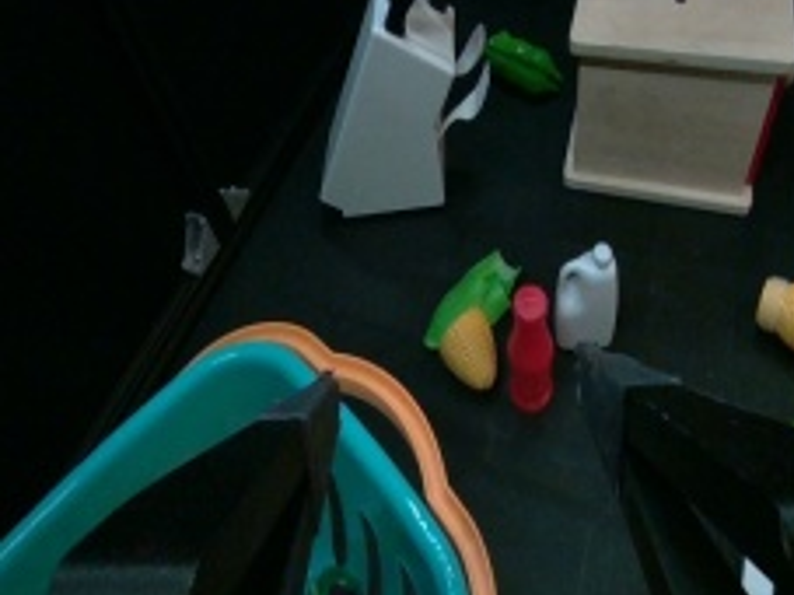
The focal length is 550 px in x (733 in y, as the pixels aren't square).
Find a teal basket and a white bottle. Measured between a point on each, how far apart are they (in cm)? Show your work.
Teal basket: pixel (376, 526), depth ≈ 21.7 cm
White bottle: pixel (585, 306), depth ≈ 32.5 cm
Offset in the image plane ≈ 12.7 cm
Depth offset = 32.5 - 21.7 = 10.8 cm
Total distance = sqrt(offset in the image plane^2 + depth offset^2) = sqrt(12.7^2 + 10.8^2) = 16.7 cm
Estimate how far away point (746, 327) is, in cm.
34.9
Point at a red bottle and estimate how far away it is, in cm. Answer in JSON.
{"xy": [529, 344], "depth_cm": 29.6}
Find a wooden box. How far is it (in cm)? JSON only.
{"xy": [687, 36], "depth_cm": 34.7}
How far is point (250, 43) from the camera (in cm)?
40.7
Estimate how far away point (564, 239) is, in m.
0.398
